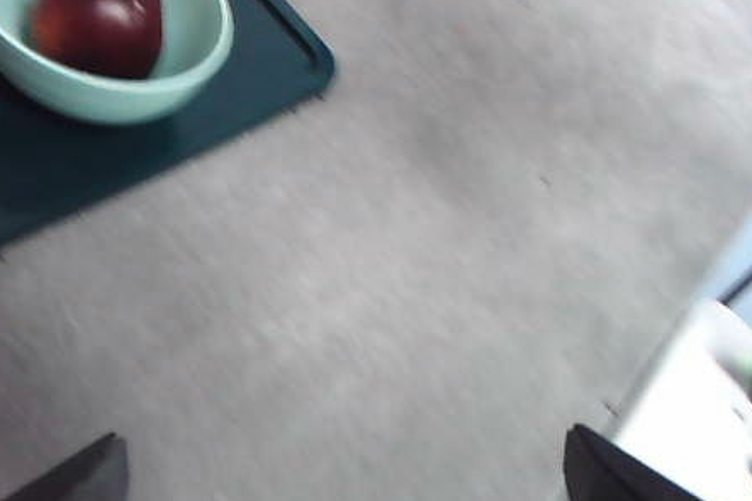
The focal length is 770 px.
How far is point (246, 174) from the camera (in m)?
0.418
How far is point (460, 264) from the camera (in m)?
0.452
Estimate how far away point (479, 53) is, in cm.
56.9
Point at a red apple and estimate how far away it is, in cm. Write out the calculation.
Position in the image: (101, 2)
Edges: (34, 8), (162, 22)
Span in the image = √((162 − 34)² + (22 − 8)²) = 129 px
Actual span ≈ 5.9 cm
Depth = focal length × actual span / span in the image = 770 × 5.9 / 129 = 35.2 cm
